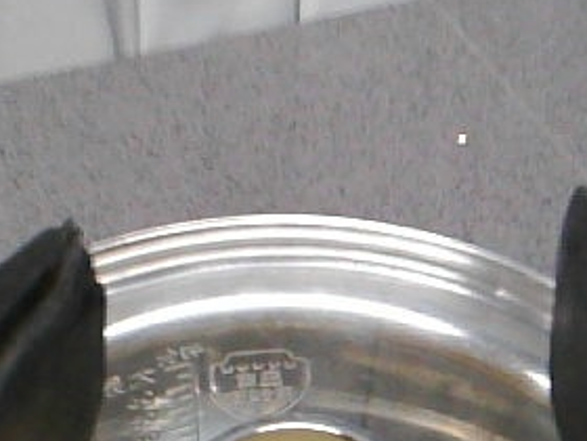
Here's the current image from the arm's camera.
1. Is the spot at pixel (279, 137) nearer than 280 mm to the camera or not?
nope
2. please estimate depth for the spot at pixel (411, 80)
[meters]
0.555 m
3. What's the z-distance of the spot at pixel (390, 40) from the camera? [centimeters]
58.1 cm
